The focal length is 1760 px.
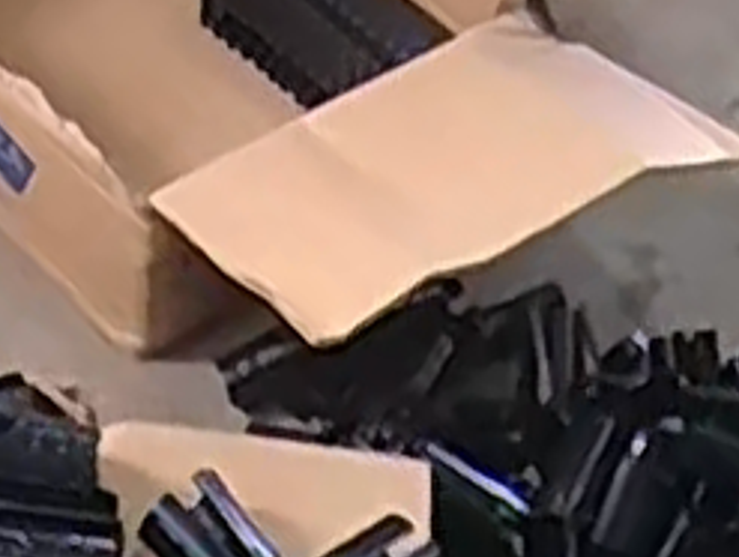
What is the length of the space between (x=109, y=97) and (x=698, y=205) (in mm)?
336

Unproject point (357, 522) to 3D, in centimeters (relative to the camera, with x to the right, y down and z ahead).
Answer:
(-0.5, 9.6, 70.4)

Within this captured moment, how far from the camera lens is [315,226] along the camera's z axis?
769 millimetres

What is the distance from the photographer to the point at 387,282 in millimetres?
741

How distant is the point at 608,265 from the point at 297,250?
26.0cm

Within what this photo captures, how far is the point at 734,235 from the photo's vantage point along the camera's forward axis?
0.983 m

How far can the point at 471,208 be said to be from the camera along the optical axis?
30.11 inches

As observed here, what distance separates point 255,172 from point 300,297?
0.095m

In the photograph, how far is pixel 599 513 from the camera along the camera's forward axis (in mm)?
782

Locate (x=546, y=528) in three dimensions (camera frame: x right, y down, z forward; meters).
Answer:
(0.075, 0.106, 0.767)

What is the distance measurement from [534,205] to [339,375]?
16.8 cm

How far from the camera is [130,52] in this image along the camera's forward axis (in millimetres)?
1019

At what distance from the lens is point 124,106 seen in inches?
39.20

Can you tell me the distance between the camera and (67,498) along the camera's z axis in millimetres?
670

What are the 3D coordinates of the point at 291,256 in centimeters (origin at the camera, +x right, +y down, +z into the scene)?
(-3.3, -1.0, 75.7)

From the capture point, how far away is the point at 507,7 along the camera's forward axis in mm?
909
